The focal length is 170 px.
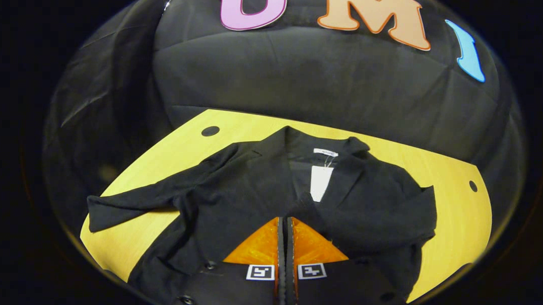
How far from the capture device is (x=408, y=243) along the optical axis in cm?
14.3

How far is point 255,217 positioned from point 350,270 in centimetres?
19.0

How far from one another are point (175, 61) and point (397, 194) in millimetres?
990

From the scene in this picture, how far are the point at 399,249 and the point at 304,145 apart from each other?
304 millimetres

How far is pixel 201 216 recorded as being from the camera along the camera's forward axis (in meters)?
0.230

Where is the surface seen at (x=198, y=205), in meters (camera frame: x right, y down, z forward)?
(-0.122, 0.097, 0.243)

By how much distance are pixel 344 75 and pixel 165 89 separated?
87.7 cm

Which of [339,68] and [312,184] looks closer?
[312,184]

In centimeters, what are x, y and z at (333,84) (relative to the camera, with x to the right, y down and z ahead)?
(18.8, -24.6, 45.5)

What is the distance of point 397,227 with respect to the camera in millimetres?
173

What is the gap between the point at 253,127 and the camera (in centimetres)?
47.3

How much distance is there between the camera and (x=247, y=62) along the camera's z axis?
1.657ft

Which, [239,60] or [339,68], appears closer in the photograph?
[339,68]

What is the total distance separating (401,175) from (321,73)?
1.309 ft

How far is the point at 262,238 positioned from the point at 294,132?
337 mm

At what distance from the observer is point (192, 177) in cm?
29.1

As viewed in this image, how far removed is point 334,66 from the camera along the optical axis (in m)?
0.416

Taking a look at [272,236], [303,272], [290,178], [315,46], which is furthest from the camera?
[315,46]

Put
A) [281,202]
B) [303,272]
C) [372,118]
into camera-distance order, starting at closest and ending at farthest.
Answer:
[303,272] → [281,202] → [372,118]

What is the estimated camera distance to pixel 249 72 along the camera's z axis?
528mm

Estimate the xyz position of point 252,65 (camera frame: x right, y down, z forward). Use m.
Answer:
(-0.072, -0.348, 0.509)

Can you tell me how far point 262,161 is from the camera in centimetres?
31.6

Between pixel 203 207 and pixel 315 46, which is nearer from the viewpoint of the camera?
pixel 203 207
